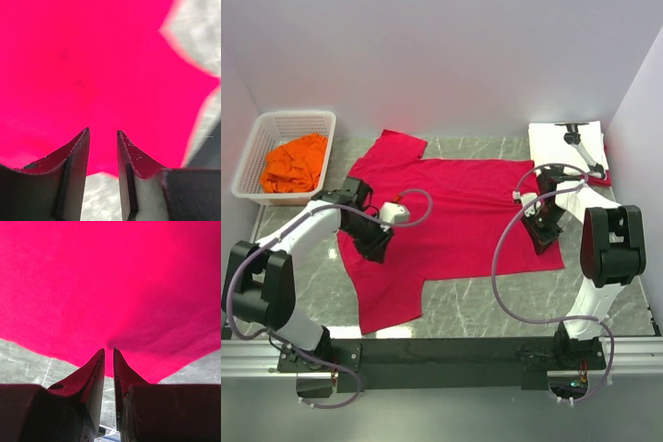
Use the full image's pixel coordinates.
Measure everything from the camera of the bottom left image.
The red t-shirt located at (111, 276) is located 64 millimetres from the end effector's fingertips.
